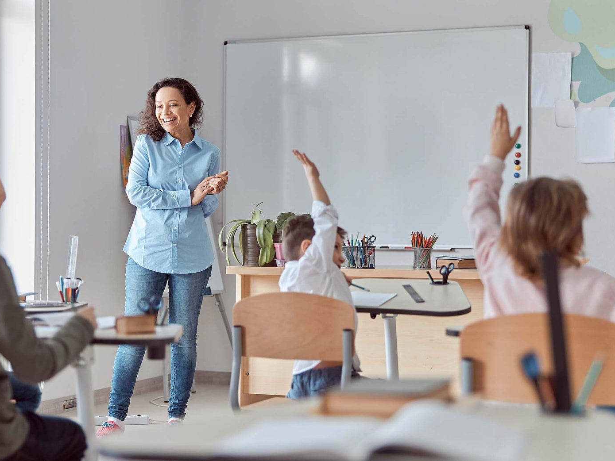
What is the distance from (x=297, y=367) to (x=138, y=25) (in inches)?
114

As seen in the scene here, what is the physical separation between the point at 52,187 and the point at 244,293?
3.54 feet

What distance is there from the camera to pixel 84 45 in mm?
4139

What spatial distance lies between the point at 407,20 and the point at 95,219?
2.11m

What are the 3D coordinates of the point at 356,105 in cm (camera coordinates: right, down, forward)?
(29, -74, 469)

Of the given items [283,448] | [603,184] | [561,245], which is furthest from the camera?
[603,184]

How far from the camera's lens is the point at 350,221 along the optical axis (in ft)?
15.4

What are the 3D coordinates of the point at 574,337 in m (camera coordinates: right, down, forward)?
(0.47, 0.19, 1.40)

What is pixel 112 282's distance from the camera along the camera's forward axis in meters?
4.35

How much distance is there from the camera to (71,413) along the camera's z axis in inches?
156

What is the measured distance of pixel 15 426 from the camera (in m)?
1.53

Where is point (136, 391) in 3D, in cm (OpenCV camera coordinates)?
(-98, 92, 454)

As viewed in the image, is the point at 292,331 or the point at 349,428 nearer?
the point at 349,428

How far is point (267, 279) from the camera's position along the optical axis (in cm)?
398

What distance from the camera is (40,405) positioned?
3.78 metres

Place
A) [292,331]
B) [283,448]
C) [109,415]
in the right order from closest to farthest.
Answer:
[283,448] < [292,331] < [109,415]

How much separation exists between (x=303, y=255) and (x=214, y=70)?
8.72 ft

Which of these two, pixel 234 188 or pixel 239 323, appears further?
pixel 234 188

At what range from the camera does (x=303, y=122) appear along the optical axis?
4785 millimetres

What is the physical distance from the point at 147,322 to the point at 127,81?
3.03 metres

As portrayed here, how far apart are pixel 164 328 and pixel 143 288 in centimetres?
165

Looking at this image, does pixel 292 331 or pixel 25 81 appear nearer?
pixel 292 331

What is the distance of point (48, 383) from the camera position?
382 centimetres
